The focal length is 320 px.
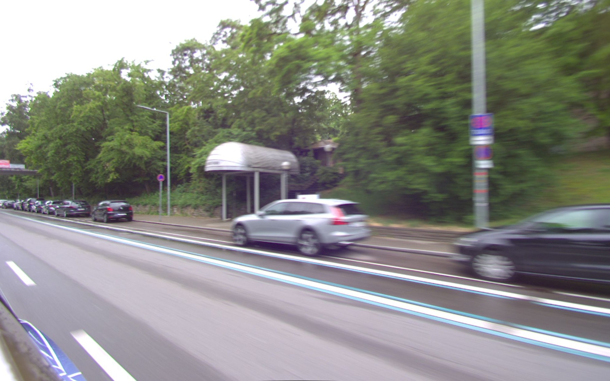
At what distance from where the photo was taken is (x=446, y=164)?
10.1 meters

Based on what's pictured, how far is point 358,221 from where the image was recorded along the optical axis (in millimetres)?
8384

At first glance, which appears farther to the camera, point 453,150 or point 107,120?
point 107,120

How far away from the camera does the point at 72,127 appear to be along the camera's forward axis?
3052 centimetres

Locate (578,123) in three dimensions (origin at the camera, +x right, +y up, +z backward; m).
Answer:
(8.75, 2.01, -9.97)

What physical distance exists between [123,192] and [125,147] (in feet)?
29.1

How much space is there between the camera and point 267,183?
24.3 meters

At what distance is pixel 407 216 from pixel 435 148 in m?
4.00

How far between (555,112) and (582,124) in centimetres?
87

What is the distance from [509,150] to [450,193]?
7.27 feet

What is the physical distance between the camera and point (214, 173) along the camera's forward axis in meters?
18.8

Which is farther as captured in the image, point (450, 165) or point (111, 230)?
point (111, 230)

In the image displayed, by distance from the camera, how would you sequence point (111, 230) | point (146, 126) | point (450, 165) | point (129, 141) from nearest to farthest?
point (450, 165), point (111, 230), point (129, 141), point (146, 126)

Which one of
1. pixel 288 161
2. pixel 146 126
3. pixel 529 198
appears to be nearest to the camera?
pixel 529 198

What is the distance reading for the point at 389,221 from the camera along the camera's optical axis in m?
12.3

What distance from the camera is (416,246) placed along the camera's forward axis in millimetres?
9556

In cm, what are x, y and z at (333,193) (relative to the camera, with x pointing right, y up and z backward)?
(211, -25, -2023)

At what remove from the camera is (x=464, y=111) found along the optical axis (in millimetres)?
10119

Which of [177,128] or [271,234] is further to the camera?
[177,128]

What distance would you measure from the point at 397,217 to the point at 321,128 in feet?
39.9

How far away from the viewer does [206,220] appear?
21987mm

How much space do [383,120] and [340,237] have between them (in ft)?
18.6

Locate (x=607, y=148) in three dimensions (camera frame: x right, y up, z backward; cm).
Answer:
(1483, 193, -1528)
